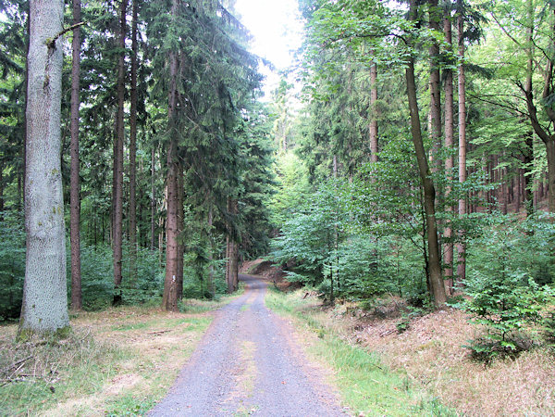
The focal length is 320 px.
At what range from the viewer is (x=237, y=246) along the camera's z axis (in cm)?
2633

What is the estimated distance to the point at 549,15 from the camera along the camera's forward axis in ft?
37.4

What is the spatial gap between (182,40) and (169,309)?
1028cm

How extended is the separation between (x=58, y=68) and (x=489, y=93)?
634 inches

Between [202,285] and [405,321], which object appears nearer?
[405,321]

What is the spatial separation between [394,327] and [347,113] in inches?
432

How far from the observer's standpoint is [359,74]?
1527 centimetres

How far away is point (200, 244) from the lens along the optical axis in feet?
50.2

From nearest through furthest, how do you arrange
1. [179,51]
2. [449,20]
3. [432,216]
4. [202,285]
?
1. [432,216]
2. [449,20]
3. [179,51]
4. [202,285]

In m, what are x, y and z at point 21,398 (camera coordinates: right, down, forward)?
(-3.32, 2.47, 4.11)

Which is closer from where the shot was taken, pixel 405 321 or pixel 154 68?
pixel 405 321

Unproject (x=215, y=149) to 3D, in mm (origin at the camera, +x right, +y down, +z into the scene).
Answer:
(-2492, -2380, 12836)

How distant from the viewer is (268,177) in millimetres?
26062

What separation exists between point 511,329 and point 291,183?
29668 millimetres

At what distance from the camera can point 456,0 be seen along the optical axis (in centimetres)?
984

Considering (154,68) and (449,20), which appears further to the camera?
(154,68)

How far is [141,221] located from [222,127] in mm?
21341

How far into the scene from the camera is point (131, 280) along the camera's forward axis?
14133mm

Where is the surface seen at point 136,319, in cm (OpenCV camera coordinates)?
(-474, 372, 1066)

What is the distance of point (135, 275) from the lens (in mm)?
14539

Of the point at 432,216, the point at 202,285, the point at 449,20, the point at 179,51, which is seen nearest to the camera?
the point at 432,216

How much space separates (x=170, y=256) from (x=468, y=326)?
32.4 ft

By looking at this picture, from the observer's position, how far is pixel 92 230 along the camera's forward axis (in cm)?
3428
